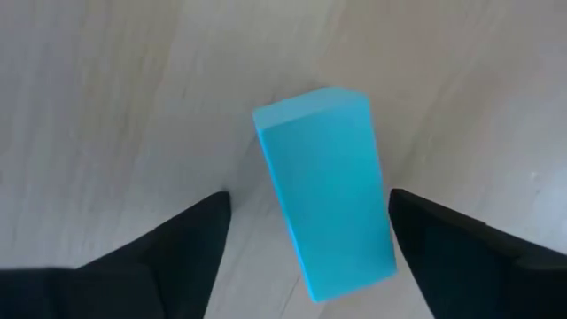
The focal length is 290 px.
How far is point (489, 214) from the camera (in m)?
0.12
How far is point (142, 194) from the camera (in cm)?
9.7
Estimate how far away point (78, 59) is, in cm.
8.2
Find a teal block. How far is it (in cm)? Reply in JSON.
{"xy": [314, 127], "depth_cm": 7.1}
